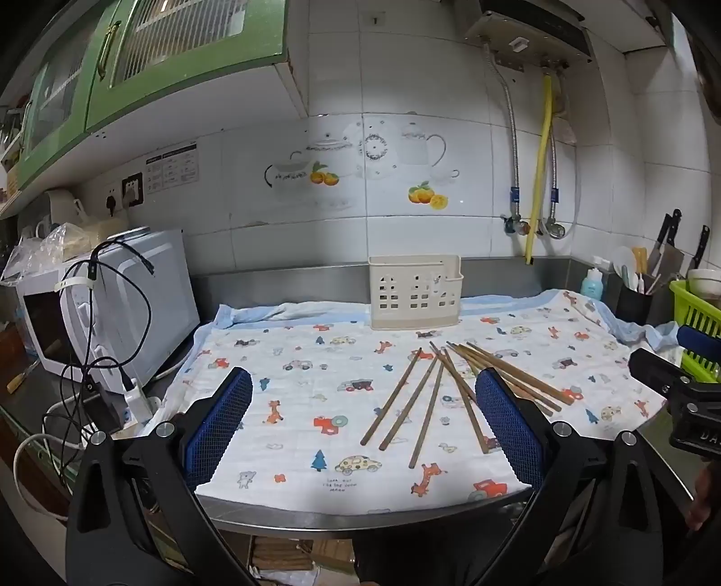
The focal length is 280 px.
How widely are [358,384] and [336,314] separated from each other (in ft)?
0.809

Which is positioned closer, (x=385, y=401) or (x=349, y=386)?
(x=385, y=401)

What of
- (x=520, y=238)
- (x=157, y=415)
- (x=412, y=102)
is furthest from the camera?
(x=520, y=238)

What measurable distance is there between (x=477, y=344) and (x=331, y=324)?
1.028 feet

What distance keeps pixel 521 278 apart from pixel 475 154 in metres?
0.363

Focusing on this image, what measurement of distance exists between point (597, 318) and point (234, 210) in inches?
37.20

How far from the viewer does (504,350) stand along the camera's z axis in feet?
1.551

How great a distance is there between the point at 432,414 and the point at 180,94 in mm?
595

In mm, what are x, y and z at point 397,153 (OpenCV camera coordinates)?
(78, -321, 587)

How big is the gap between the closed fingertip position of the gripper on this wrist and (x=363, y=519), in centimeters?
20.5

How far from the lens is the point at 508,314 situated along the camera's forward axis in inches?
24.03

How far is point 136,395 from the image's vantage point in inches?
10.55

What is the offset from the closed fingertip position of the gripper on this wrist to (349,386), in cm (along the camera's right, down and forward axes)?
(-2.1, 11.1, 28.1)

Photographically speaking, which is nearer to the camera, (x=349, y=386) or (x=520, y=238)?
(x=349, y=386)

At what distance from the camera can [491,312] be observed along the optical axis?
0.632 meters

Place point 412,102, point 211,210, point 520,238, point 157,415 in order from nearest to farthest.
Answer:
1. point 157,415
2. point 412,102
3. point 211,210
4. point 520,238

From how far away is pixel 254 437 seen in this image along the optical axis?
306mm

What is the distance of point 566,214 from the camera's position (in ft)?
2.161

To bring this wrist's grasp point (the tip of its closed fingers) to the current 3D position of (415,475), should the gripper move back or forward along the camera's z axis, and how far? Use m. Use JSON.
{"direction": "forward", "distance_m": 0.124}

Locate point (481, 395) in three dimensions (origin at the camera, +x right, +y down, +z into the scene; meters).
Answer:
(0.050, 0.044, 0.104)

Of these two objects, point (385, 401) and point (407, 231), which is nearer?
point (385, 401)

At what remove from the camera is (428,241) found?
0.668 metres

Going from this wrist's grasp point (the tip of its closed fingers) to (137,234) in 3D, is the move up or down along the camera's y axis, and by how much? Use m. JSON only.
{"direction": "up", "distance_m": 0.149}

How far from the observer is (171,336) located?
0.471 metres

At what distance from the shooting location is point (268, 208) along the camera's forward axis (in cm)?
60.5

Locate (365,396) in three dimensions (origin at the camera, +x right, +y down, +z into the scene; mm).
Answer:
(3, 153, 390)

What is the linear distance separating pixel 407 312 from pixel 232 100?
1.740 ft
